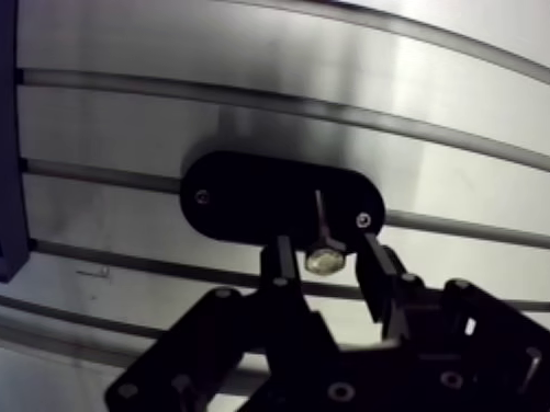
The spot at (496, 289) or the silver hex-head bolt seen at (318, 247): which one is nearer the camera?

the silver hex-head bolt seen at (318, 247)

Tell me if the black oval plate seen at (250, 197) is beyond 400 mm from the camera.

no

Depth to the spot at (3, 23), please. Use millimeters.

160 mm

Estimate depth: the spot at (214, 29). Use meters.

0.182 m

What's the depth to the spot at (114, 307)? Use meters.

0.238 m

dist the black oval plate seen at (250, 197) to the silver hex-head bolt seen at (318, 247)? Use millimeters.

47 mm

